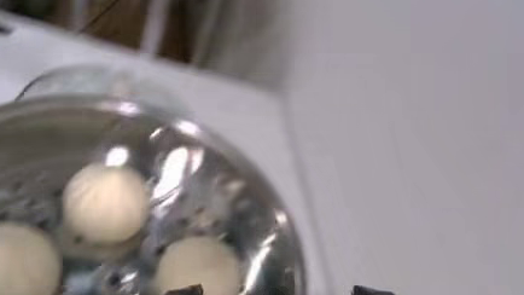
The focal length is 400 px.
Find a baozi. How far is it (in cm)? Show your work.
Position in the image: (105, 202)
Opposite edges: (63, 205), (149, 205)
Span in the image = 149 - 63 = 86 px
True span ≈ 7.2 cm
Depth = focal length · true span / span in the image = 400 · 7.2 / 86 = 33.5 cm
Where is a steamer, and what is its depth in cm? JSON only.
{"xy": [274, 258], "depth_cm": 35.1}
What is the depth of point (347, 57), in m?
0.695
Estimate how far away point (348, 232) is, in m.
0.609
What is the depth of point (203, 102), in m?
0.776
